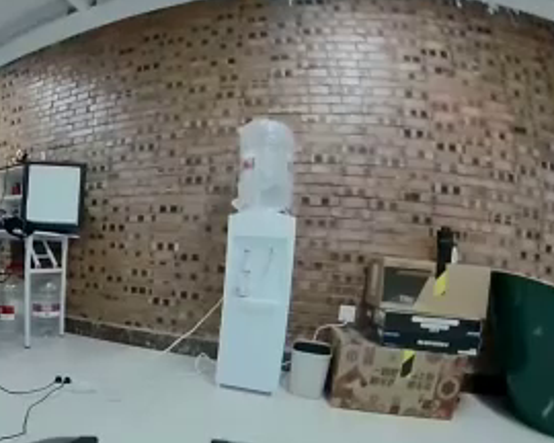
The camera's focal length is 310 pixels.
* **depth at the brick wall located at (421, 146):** 1.88 m
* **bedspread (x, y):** no bedspread in view
